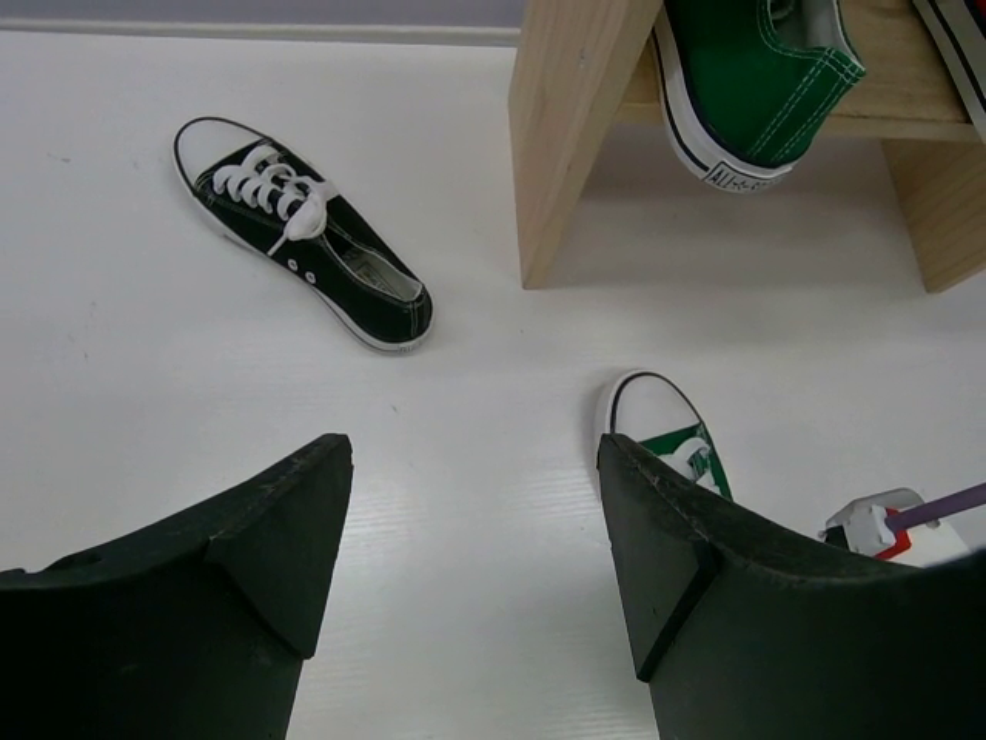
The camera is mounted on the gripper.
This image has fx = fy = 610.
**Question:** If the image were flipped left-to-right, on which side of the green shoe at (755, 70) would the black shoe at (265, 199) be, right or left?
**Answer:** Right

**Question:** Assuming the green shoe at (755, 70) and the black shoe at (265, 199) were identical in real size, which would cover more pixels, the black shoe at (265, 199) or the green shoe at (755, 70)?
**Answer:** The green shoe

**Question:** Split the photo with one vertical cut so the black shoe at (265, 199) and the green shoe at (755, 70) land in different parts: is the green shoe at (755, 70) in the left or right part?
**Answer:** Right

